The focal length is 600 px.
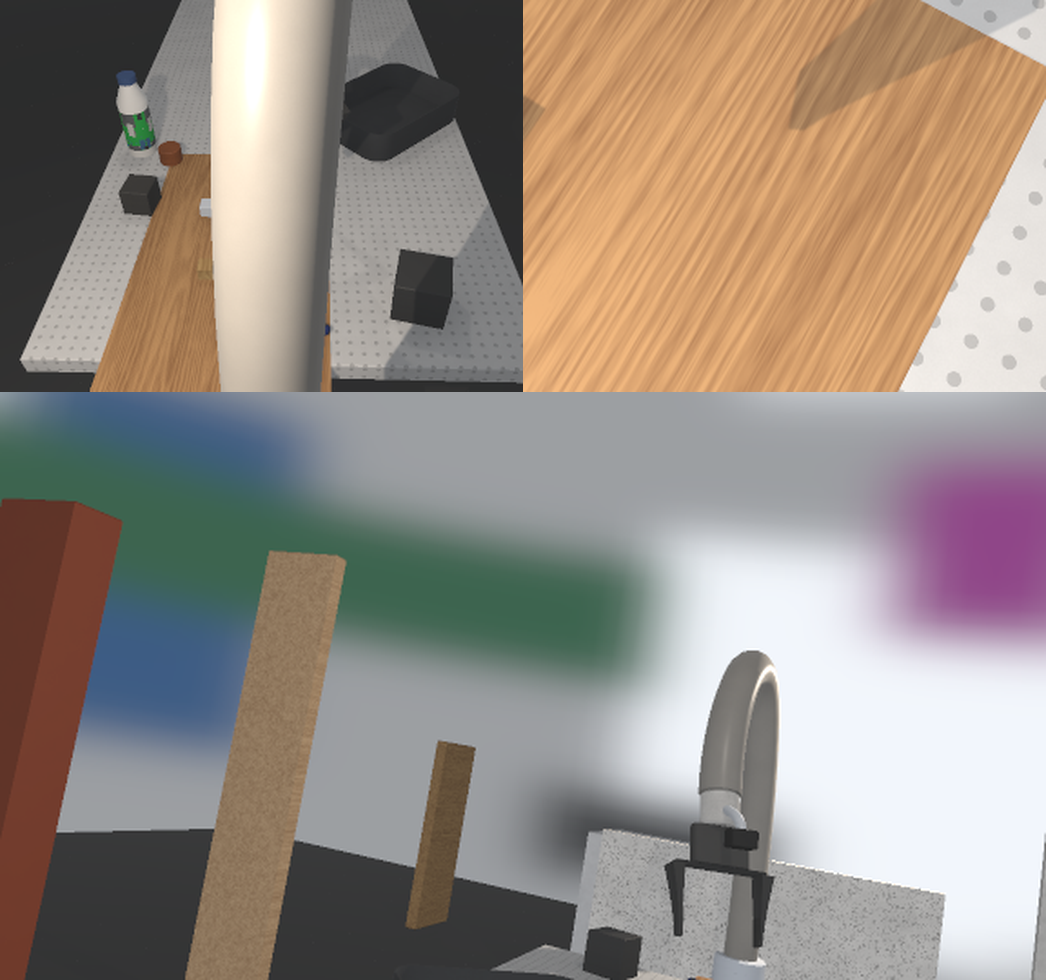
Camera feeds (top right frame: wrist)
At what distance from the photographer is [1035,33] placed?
25.8 cm

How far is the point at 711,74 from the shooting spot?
0.783 ft

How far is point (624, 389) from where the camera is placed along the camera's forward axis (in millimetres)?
219

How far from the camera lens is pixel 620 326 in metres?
0.222
